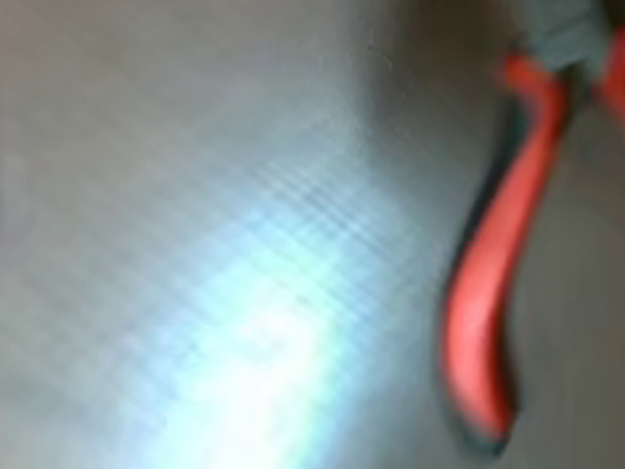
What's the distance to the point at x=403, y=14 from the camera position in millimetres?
163 mm
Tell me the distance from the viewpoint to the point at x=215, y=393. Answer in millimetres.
195 mm
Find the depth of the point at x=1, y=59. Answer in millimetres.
182 mm
